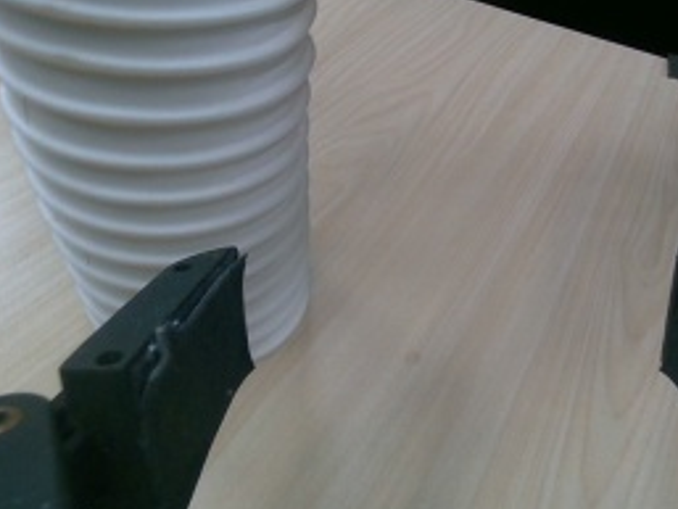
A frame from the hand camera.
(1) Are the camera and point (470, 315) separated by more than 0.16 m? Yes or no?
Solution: yes
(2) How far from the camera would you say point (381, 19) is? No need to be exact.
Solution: 47 cm
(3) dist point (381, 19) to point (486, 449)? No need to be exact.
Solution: 38 cm
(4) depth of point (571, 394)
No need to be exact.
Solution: 22 cm
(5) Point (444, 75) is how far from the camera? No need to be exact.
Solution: 41 cm
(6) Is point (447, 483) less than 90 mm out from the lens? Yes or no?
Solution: no
